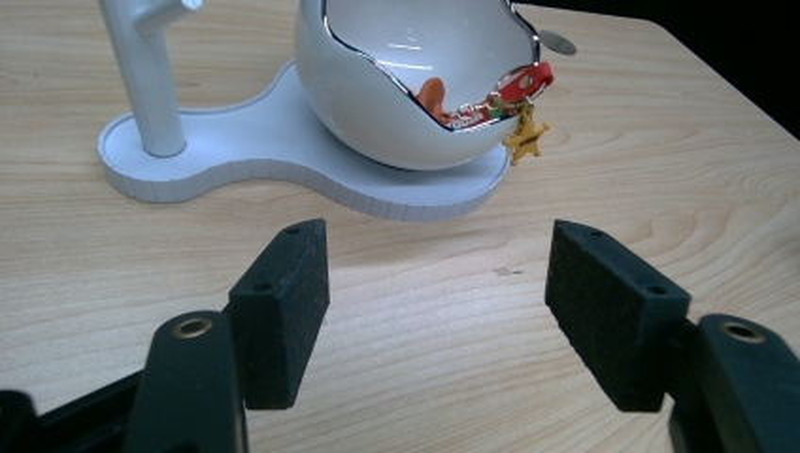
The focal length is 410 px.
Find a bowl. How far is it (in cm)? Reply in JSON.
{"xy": [416, 67], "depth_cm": 27.4}
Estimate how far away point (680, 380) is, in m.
0.067
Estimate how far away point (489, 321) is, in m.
0.216
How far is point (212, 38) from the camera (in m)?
0.300
